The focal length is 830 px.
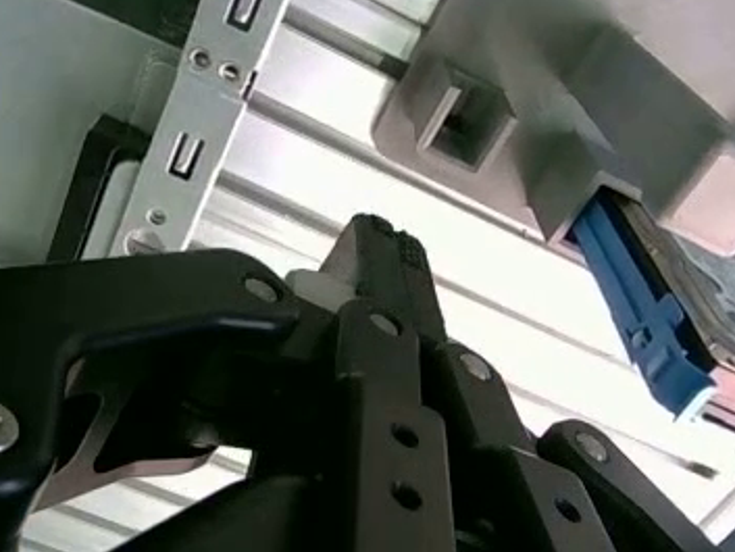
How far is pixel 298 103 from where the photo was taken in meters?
0.362

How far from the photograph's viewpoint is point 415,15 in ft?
1.135

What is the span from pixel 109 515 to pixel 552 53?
0.354 meters

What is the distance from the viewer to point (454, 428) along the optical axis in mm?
112

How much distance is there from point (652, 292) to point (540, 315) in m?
0.141

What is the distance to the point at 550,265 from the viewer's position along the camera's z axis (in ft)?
1.328

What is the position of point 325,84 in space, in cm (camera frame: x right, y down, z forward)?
(-1.8, -8.2, 35.8)

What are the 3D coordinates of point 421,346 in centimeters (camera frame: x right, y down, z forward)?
(0.8, 1.1, 12.8)

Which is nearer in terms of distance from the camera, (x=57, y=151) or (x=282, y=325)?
(x=282, y=325)

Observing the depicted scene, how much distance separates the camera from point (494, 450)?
10.4 cm

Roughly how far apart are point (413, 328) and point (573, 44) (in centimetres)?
25.8

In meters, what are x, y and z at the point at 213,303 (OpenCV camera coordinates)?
(-0.020, 0.004, 0.106)

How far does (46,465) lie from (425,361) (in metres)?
0.067

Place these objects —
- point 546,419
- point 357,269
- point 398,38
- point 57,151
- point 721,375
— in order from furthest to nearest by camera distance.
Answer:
point 546,419
point 398,38
point 721,375
point 57,151
point 357,269

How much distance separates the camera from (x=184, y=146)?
0.189 m

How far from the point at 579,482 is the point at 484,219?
0.295m

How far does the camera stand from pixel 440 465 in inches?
3.63

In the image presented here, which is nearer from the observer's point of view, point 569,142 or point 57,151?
point 57,151

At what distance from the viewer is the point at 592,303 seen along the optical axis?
415 mm

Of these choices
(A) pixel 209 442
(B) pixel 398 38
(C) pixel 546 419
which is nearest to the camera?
(A) pixel 209 442

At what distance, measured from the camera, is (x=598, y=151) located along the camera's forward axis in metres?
0.353

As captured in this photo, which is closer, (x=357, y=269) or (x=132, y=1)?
(x=357, y=269)

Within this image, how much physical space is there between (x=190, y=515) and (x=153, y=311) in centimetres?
2.9
